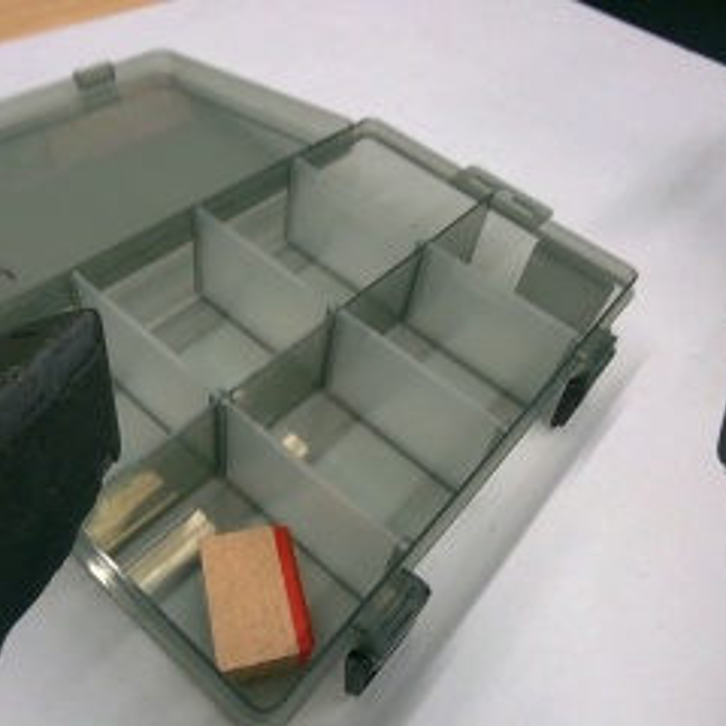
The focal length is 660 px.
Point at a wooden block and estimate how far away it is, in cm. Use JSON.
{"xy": [258, 612], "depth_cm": 16.6}
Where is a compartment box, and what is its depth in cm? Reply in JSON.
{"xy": [355, 307], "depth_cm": 21.3}
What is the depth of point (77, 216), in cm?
26.8
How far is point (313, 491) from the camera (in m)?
0.17
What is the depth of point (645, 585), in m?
0.21
